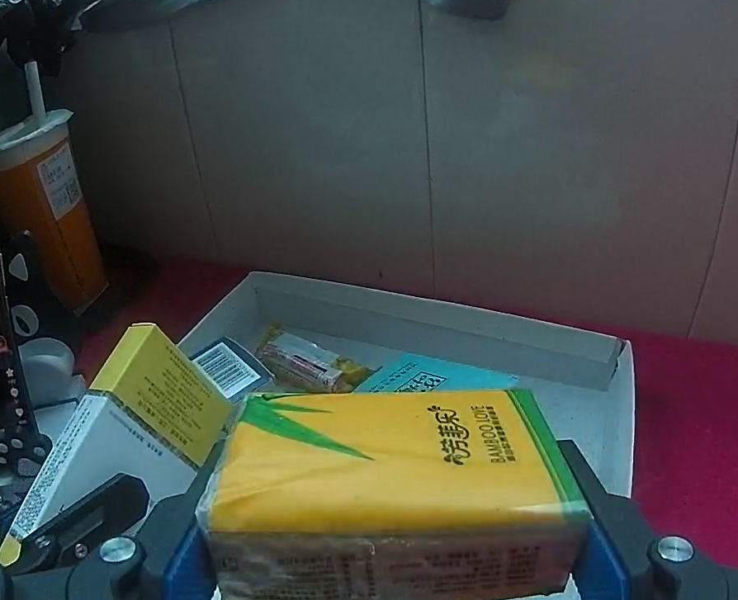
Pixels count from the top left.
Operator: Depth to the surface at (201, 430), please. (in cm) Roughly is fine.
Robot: about 20 cm
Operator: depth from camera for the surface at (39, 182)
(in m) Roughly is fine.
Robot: about 0.32 m
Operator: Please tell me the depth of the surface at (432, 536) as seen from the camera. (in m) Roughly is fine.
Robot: about 0.08 m
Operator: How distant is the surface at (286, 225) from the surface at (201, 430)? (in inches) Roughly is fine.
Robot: about 9 in
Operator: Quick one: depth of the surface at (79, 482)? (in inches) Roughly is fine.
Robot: about 6 in
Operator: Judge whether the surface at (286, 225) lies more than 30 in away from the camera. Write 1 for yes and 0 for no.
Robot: 0
